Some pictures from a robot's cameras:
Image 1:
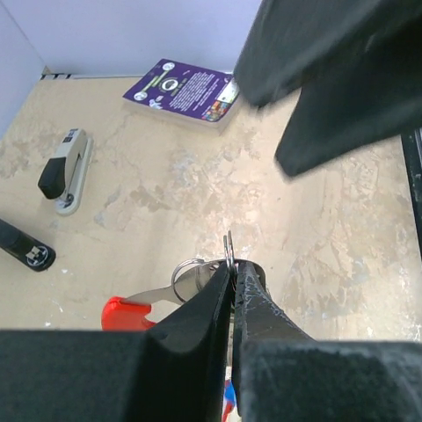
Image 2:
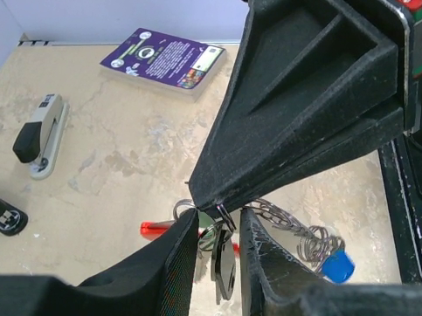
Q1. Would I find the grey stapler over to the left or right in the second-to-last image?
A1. Left

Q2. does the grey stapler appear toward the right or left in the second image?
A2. Left

